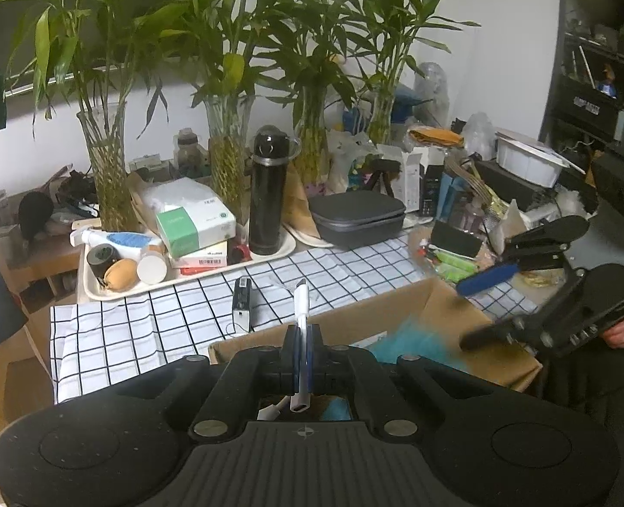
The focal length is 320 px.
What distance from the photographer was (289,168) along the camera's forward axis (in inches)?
23.66

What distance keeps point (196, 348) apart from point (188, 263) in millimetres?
187

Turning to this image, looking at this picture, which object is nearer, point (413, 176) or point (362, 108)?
point (413, 176)

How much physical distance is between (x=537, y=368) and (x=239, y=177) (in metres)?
0.632

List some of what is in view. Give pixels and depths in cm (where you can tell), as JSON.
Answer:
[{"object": "open box", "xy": [441, 299], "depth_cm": 34.3}, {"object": "white cable adapter", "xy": [301, 304]}]

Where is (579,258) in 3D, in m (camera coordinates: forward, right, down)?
(0.176, 0.199, 0.003)

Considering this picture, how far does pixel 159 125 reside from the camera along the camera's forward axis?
3.186 feet

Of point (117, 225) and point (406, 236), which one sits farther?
point (406, 236)

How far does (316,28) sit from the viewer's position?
0.596m

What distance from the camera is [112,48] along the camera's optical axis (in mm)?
382

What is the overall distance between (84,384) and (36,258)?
562mm

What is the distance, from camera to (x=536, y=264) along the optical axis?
0.741 ft

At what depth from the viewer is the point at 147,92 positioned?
2.933 feet

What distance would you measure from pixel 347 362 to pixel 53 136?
119.6 cm

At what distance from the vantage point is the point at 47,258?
64.0 centimetres

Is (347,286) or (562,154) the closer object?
(347,286)

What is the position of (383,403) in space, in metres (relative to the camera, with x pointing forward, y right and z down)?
(0.068, 0.017, 0.035)

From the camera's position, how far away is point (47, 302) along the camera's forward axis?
68.9 cm
